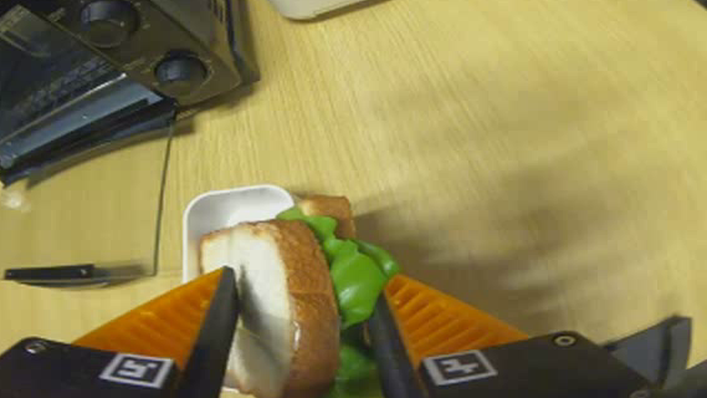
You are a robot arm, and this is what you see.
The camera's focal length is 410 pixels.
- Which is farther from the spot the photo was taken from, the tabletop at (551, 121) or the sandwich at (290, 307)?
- the tabletop
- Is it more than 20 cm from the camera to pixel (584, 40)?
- yes
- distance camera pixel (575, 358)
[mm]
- 76 mm
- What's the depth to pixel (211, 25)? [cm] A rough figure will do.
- 26 cm
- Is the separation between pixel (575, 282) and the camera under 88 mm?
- no
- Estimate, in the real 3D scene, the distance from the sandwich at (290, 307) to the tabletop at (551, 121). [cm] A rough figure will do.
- 21 cm
